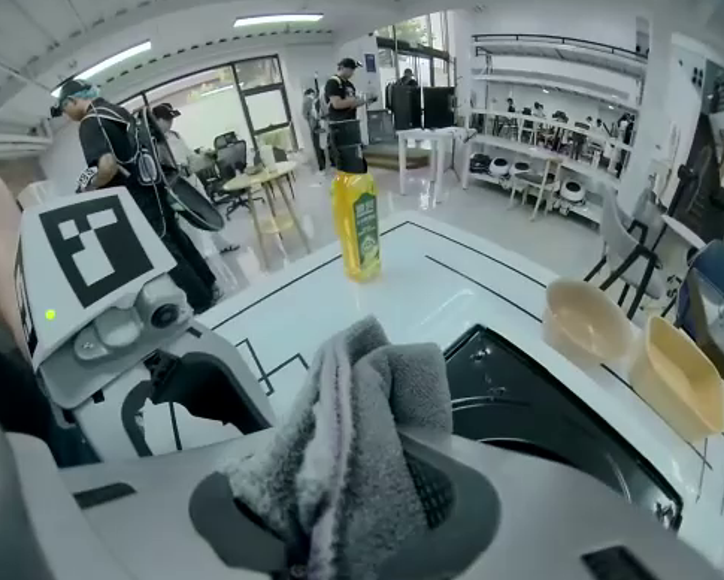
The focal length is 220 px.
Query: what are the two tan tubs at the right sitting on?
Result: the white table
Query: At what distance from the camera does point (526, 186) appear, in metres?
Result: Depth: 2.33 m.
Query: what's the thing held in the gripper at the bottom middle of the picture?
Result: it's a grey, fuzzy cloth, like a small towel.
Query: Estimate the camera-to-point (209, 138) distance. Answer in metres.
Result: That's 3.35 m.
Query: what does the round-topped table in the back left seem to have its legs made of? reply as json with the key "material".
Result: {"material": "wood"}
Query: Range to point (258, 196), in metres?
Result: 3.49 m or so.
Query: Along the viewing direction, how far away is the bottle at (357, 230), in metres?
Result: I'd say 0.29 m.
